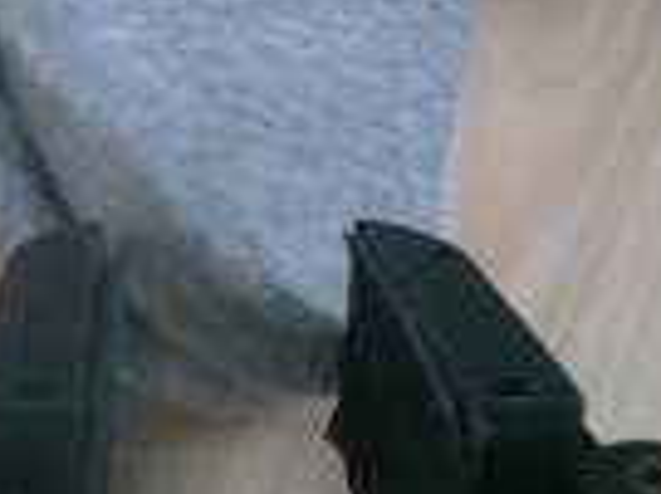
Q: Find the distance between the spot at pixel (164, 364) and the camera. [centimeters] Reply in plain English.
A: Relative to the camera, the spot at pixel (164, 364) sits at a depth of 11.2 cm.
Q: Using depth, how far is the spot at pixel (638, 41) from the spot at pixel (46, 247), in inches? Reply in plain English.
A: The Euclidean distance from the spot at pixel (638, 41) to the spot at pixel (46, 247) measures 4.9 in.
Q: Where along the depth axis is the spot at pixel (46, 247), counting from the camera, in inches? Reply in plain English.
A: The z-distance from the camera to the spot at pixel (46, 247) is 3.6 in.
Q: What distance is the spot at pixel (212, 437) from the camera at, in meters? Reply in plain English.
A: The camera sees the spot at pixel (212, 437) at a depth of 0.125 m.
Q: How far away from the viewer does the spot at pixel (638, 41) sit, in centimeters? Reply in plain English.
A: The spot at pixel (638, 41) appears at a camera distance of 18.5 cm.
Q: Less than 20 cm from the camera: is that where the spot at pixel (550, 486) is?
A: Yes.
